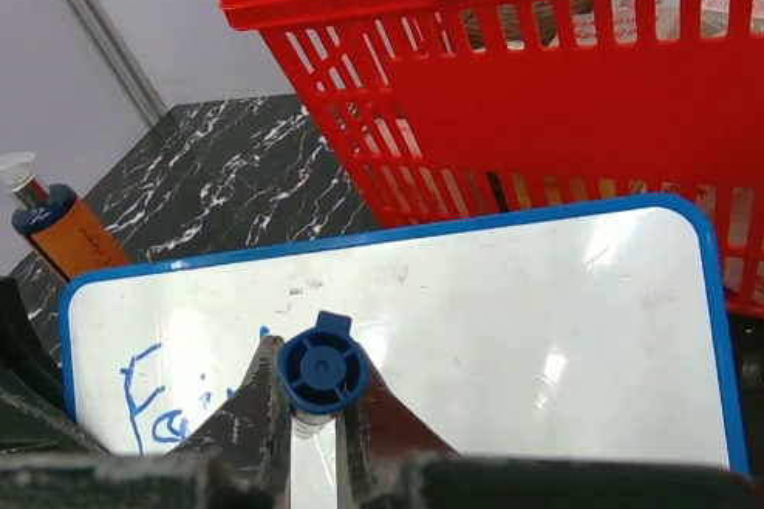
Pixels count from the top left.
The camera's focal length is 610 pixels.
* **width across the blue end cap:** 14 mm.
